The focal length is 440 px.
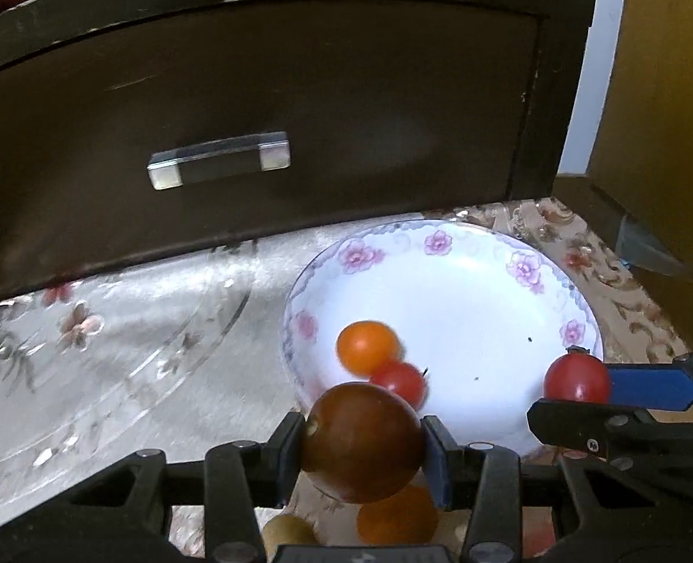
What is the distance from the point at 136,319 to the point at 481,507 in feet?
0.859

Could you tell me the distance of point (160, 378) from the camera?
0.240 meters

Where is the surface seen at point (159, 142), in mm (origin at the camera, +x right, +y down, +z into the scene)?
(-119, -90, 250)

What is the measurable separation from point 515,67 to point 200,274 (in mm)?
268

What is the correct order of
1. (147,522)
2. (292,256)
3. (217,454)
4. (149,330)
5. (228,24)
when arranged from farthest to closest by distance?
(292,256)
(149,330)
(228,24)
(217,454)
(147,522)

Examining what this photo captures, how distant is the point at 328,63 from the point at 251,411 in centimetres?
21.0

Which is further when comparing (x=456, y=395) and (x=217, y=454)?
(x=456, y=395)

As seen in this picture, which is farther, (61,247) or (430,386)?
(61,247)

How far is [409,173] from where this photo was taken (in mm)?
309

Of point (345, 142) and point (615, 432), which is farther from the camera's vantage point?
point (345, 142)

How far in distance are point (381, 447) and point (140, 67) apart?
0.791 feet

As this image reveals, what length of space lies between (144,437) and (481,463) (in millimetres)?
189

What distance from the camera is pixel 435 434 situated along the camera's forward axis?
120 mm

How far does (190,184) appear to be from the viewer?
27.5cm

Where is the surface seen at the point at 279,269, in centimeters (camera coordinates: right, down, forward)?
(-4.6, -0.9, 29.8)

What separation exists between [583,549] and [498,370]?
0.614 ft

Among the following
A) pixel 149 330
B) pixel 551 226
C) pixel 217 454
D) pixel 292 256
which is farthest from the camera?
pixel 551 226

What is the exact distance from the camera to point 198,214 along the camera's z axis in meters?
0.290

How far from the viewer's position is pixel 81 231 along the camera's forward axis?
0.884 feet

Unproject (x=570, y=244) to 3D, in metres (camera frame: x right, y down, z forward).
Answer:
(0.182, -0.033, 0.322)

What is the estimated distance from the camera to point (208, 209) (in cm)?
28.9

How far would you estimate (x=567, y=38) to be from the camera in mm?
254

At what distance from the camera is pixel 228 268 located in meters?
0.297
